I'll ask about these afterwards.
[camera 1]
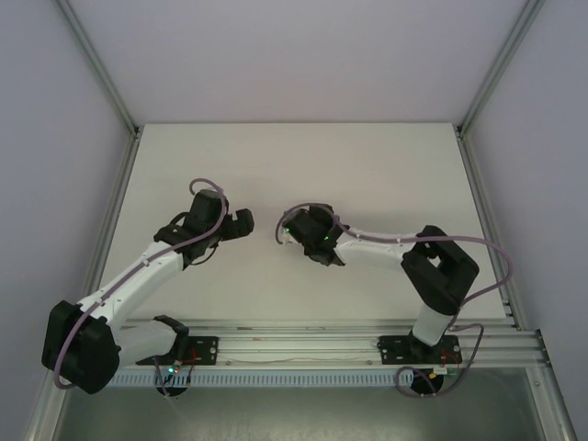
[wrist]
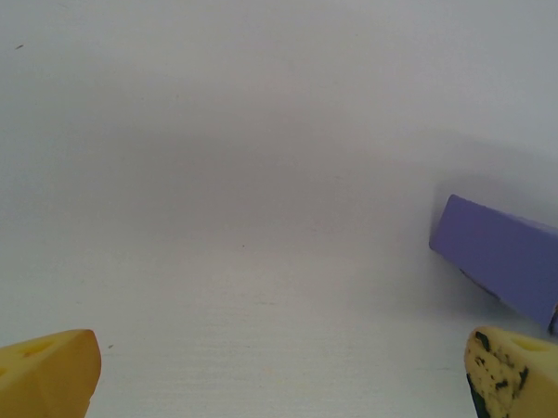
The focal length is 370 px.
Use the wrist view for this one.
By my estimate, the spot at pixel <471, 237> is 21 cm from the camera.
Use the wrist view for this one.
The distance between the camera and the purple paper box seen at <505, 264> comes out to 19 cm.
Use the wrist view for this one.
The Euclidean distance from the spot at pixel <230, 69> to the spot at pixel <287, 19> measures 6 cm.
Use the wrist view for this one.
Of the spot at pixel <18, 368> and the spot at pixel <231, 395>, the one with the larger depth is the spot at pixel <231, 395>.
